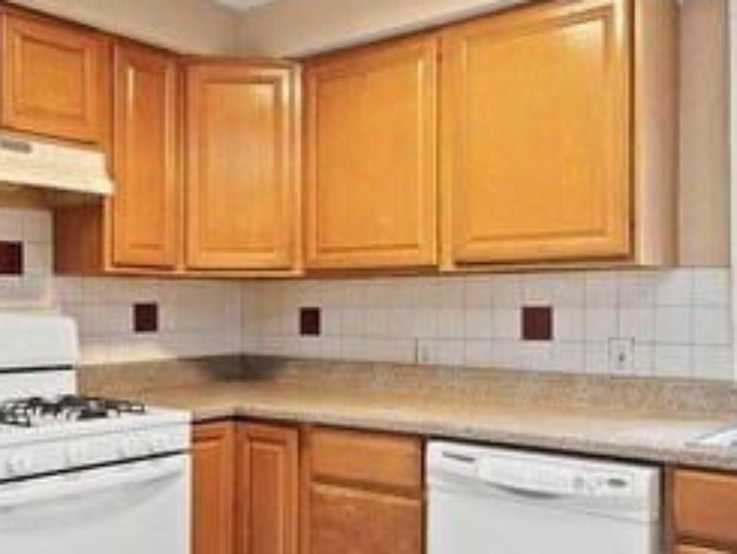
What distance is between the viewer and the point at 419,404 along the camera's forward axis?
273 centimetres

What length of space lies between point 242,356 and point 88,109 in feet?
4.18

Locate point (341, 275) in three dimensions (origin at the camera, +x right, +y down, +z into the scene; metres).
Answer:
(-0.10, 0.00, 3.24)

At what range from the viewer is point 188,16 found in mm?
3058

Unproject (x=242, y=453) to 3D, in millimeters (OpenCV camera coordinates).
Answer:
(-406, 567, 2749)

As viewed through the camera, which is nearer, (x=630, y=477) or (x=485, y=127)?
(x=630, y=477)

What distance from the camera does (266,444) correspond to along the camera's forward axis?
8.82ft

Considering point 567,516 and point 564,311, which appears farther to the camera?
point 564,311

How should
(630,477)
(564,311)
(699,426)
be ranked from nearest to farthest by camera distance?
(630,477) → (699,426) → (564,311)

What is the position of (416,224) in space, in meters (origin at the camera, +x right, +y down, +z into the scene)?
(0.16, -0.17, 2.79)

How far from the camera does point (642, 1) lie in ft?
7.74

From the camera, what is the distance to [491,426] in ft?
7.29

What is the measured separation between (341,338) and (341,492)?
910mm

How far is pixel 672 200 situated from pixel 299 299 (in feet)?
5.06

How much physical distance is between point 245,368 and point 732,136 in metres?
2.09

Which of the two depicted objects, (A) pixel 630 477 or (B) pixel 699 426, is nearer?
(A) pixel 630 477

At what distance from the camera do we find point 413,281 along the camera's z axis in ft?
10.4

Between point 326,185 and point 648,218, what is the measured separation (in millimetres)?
1151

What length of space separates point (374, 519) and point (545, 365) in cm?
79

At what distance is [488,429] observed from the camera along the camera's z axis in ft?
7.20

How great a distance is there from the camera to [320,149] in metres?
3.07

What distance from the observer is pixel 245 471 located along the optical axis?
9.00 ft

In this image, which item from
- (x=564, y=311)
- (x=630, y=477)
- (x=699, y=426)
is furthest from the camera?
(x=564, y=311)
